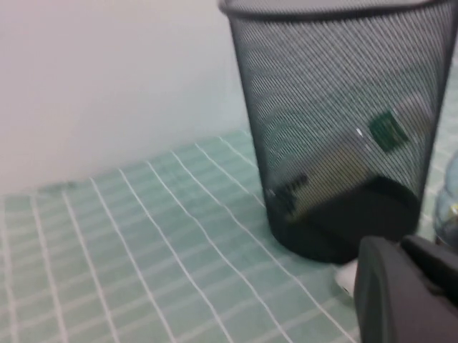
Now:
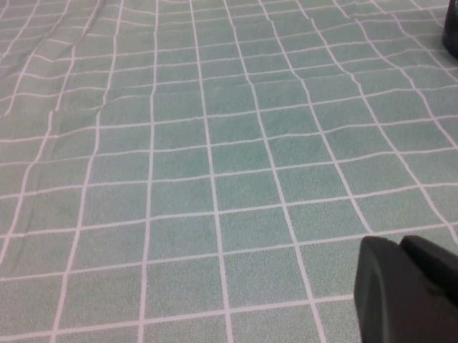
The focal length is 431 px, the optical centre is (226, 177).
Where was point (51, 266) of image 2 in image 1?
out of view
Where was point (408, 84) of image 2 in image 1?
[250, 287]
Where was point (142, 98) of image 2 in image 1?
out of view
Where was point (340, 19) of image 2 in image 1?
[182, 218]
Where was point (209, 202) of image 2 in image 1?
out of view
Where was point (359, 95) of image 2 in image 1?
[212, 312]
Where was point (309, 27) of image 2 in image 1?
[157, 237]
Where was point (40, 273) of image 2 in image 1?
out of view
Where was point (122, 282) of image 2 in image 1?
out of view
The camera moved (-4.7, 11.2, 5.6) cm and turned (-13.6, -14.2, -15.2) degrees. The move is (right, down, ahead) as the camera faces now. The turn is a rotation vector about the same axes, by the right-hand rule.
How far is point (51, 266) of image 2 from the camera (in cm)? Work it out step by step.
In image 1: out of view, so can't triangulate
Depth ≈ 27.5 cm
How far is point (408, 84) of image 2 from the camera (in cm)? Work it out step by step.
In image 1: (250, 287)
Lens distortion: small
With the camera's turn undone = (250, 287) rotated by (13.6, 14.2, 15.2) degrees = (341, 202)
Shift in y = 202 - 84 = 118 px
Pixels from centre = 202 - 177 = 25 px
Depth = (focal length · move down - pixels from centre · move ahead) / shift = (431 · 11.2 - 25 · 5.6) / 118 = (4827.2 - 140) / 118 = 4687.2 / 118 = 39.7 cm
